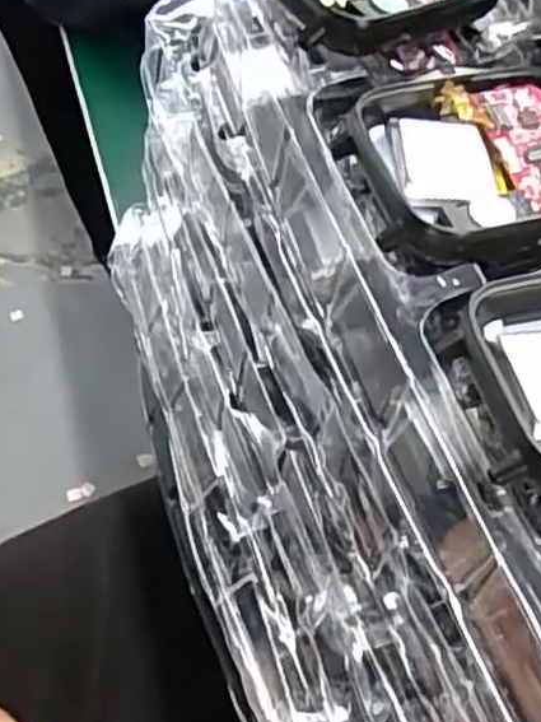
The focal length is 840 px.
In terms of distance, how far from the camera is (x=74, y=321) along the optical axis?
115.9 cm

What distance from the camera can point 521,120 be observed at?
0.15 meters

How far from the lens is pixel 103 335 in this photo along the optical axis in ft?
3.72

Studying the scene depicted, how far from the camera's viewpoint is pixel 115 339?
3.699 ft

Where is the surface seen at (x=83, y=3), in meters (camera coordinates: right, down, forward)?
(-0.075, -0.146, 0.357)

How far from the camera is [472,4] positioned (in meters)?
0.16

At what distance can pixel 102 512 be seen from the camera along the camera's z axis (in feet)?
1.77

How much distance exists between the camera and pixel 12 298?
1.18 metres

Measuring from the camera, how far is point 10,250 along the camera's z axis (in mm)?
1233

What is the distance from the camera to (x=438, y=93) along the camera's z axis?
15.1 centimetres
